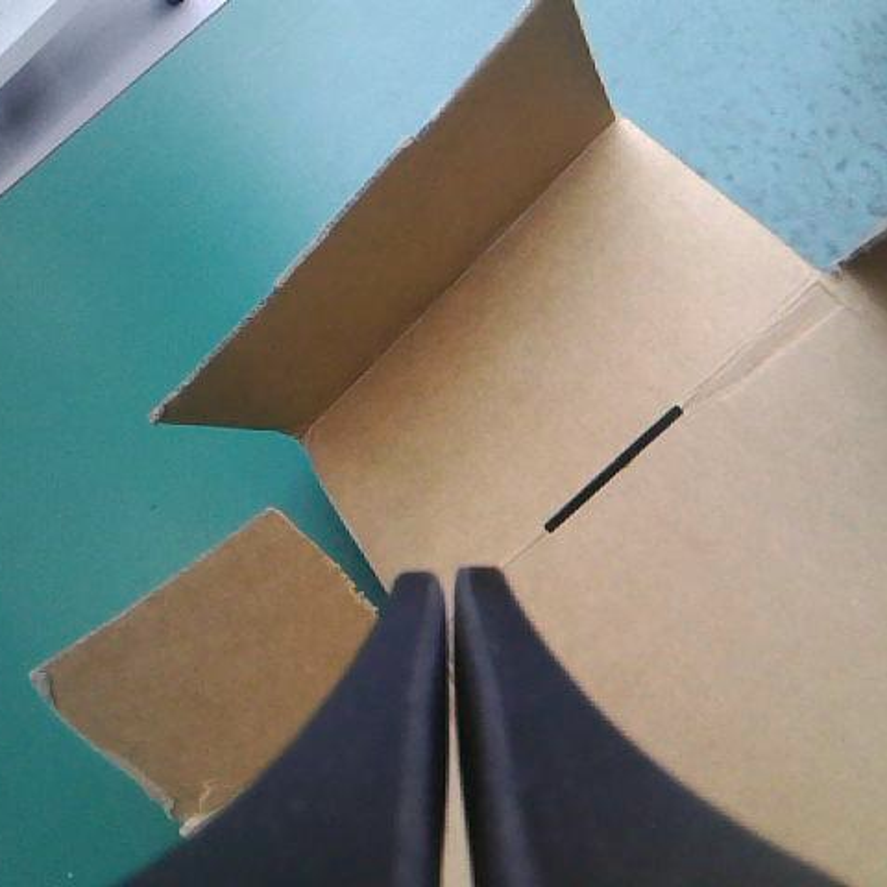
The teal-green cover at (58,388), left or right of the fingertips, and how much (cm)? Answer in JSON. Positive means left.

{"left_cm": 18.6}

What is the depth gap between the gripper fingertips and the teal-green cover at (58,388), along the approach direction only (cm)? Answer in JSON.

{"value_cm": 32.6}

